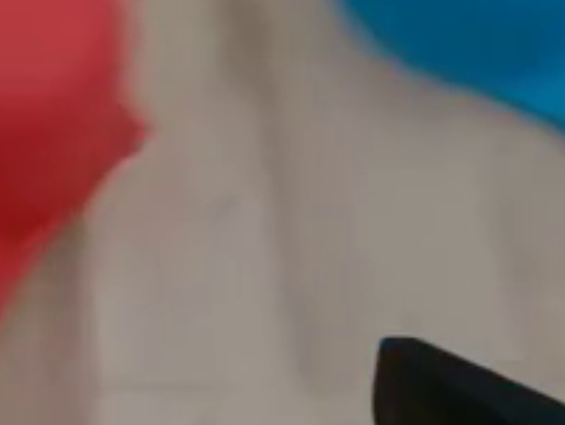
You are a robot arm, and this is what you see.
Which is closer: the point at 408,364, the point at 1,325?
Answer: The point at 408,364.
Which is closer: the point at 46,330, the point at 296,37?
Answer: The point at 46,330.
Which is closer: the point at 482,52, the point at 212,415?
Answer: The point at 212,415.
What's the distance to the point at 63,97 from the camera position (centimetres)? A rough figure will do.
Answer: About 17 cm.
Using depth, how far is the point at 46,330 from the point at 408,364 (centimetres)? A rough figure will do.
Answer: About 11 cm.
